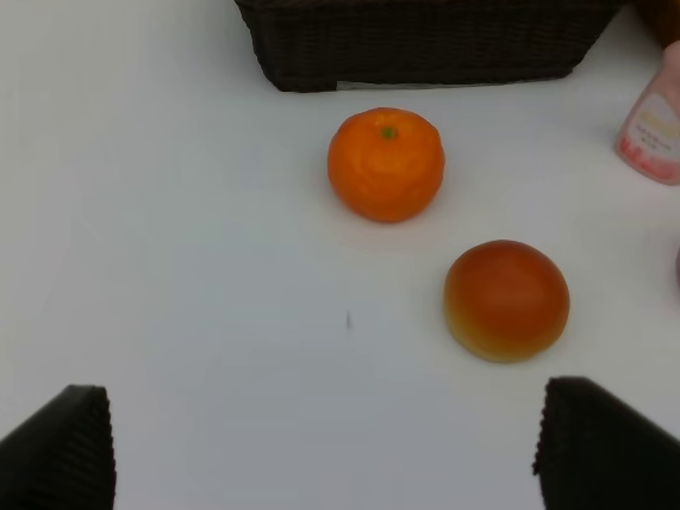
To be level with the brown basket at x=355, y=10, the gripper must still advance 14.0 in.
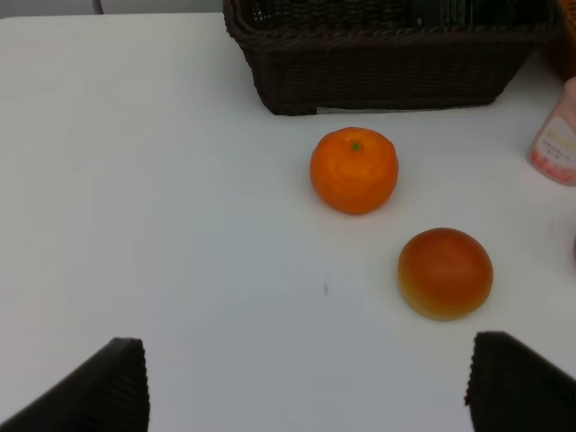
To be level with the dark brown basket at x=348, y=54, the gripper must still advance 14.0 in.
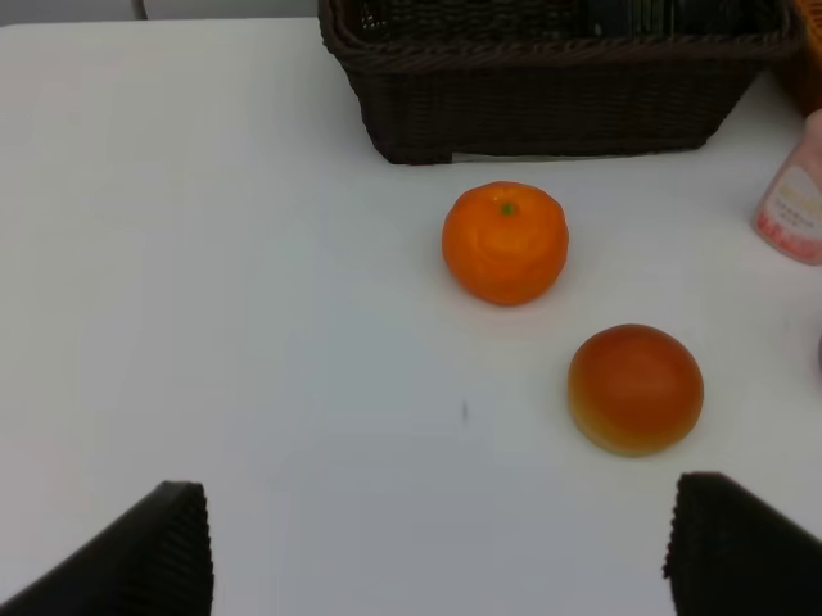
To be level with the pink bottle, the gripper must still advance 12.7 in.
